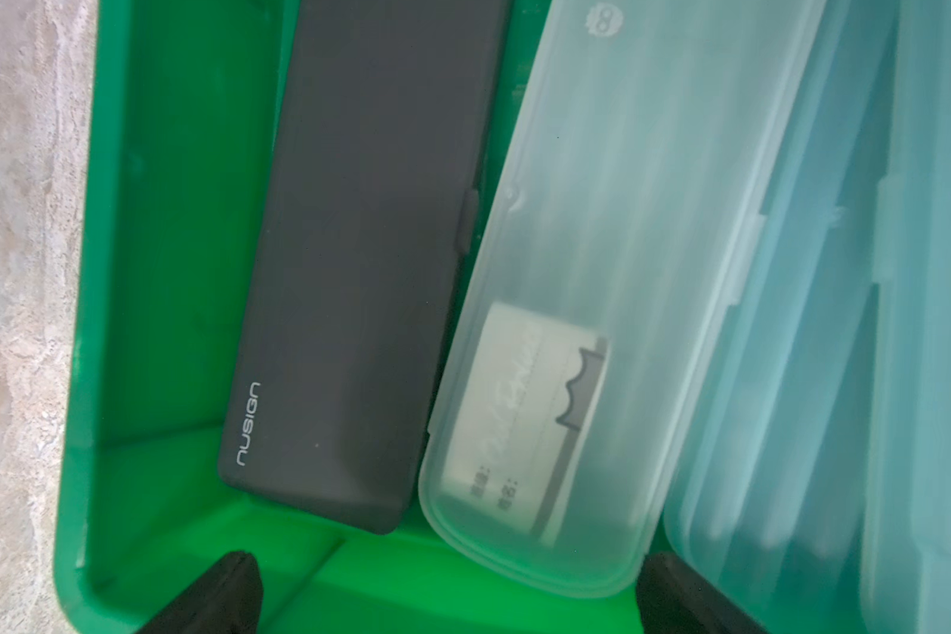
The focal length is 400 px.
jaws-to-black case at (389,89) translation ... 0.8 inches to the left, 3.8 inches up, 3.4 inches forward
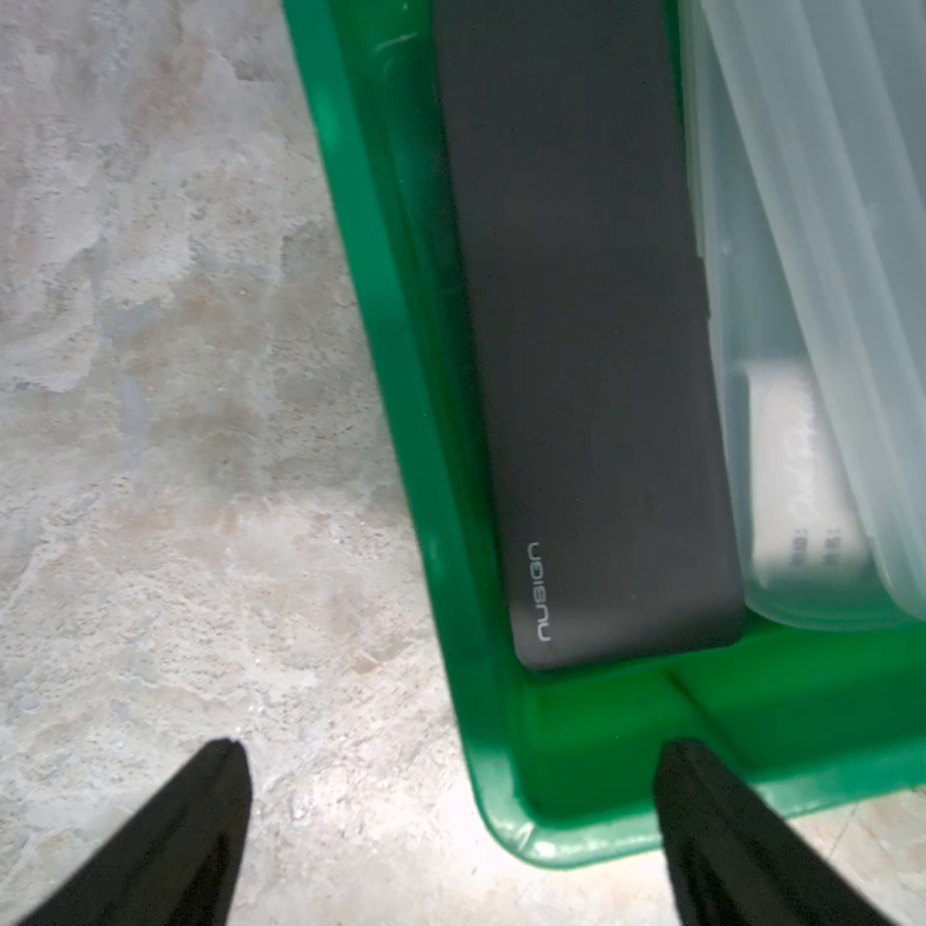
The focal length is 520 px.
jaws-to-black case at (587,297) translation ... 1.6 inches to the right, 2.4 inches up, 3.8 inches forward
